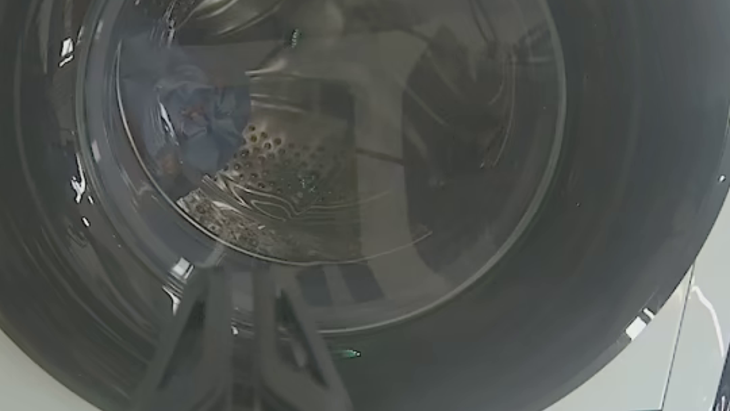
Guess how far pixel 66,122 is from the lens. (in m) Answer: about 0.391 m
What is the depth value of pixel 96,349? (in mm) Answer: about 427 mm
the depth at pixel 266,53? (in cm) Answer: about 42.3 cm
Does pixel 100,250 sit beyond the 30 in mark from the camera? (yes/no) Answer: no
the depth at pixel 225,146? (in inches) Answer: about 17.5 in
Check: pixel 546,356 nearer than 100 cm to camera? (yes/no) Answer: yes
